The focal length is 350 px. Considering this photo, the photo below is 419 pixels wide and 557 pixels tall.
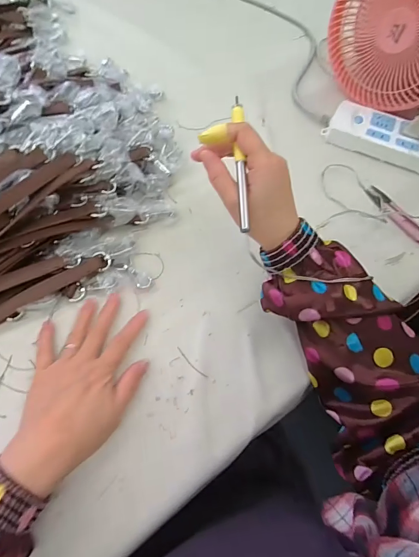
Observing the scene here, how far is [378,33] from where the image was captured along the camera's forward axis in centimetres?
48.4

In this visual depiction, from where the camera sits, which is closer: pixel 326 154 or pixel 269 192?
pixel 269 192

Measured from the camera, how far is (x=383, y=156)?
493 mm

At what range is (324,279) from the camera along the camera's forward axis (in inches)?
12.34

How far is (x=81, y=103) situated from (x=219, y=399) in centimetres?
38.0

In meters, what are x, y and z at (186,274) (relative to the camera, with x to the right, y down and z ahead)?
(-0.027, -0.006, 0.413)

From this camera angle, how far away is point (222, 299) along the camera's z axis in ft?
1.32

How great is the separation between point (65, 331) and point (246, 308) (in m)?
0.20

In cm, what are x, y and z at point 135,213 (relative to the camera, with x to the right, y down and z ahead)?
(-9.0, -8.0, 41.6)

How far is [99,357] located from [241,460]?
22.6cm

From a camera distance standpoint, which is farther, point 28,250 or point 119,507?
point 28,250

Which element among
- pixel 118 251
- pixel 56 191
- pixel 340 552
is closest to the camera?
pixel 340 552

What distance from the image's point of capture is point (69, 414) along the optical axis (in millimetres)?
307

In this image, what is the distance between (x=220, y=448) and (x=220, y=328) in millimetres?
114

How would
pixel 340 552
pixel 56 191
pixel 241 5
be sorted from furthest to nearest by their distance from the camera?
pixel 241 5 > pixel 56 191 > pixel 340 552

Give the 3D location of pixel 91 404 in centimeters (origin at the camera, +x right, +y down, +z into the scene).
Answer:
(-10.5, 11.1, 31.8)

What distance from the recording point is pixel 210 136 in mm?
304

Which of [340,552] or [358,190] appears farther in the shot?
[358,190]

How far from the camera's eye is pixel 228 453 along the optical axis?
338 mm

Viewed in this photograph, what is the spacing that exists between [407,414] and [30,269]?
392 mm

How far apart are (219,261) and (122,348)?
0.15 m

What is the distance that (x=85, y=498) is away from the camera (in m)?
0.31

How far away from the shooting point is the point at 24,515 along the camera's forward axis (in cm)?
26.6
